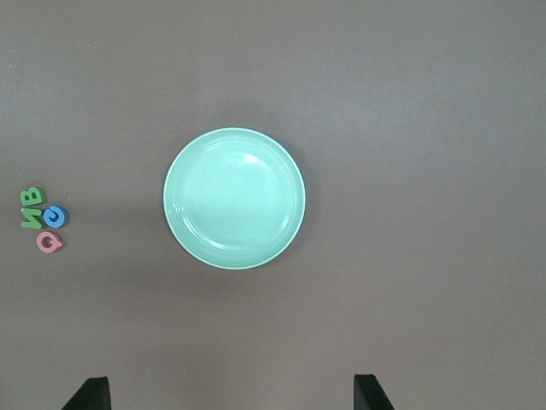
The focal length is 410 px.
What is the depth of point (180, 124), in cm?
58.5
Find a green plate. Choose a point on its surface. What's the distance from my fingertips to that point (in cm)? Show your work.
Where the fingertips would meet: at (232, 382), depth ≈ 16.4 cm
Green plate: at (234, 187), depth ≈ 59.4 cm
Forward = object depth − fingertip depth = 59.4 − 16.4 = 43.0 cm
Right of the fingertips ≈ -2.6 cm
Down from the fingertips ≈ -12.4 cm
Distance = √(forward² + right² + down²) = √(43.0² + (-2.6)² + (-12.4)²) = 44.8 cm
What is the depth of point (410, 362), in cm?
63.1
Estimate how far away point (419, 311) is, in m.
0.616
